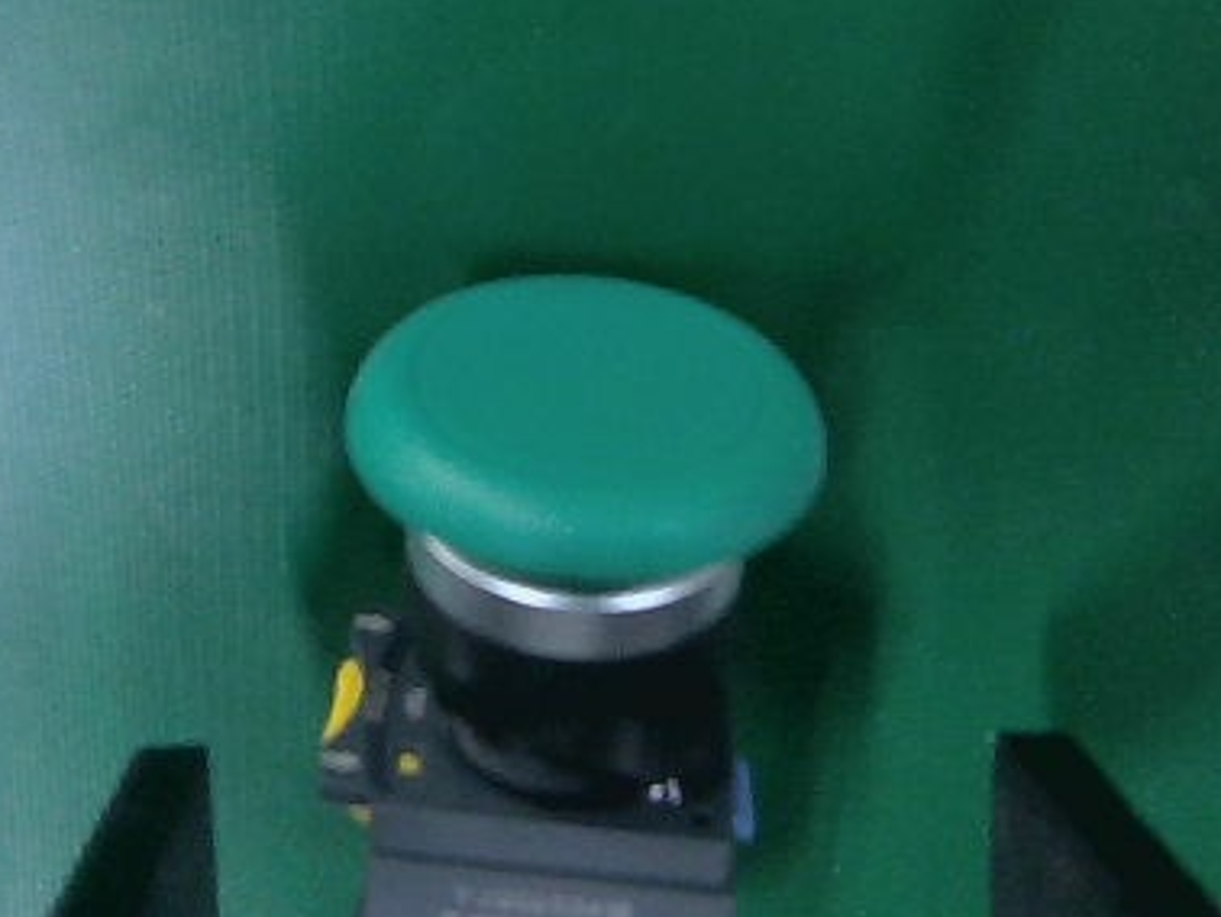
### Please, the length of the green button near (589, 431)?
I'd guess 41 mm.

